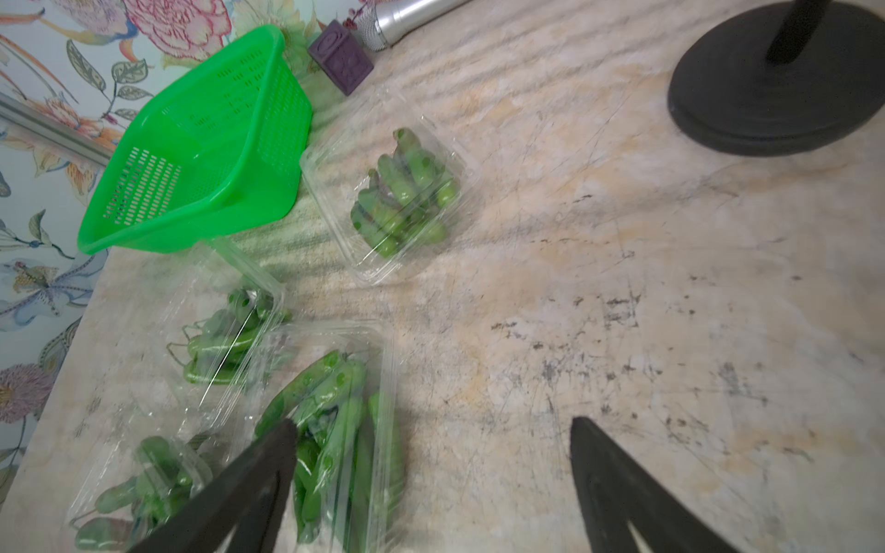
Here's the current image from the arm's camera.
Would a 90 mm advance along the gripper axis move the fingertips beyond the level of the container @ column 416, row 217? No.
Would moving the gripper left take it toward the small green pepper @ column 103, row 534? Yes.
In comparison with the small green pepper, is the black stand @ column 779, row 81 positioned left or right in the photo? Right.
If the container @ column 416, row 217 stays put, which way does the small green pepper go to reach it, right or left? Right.
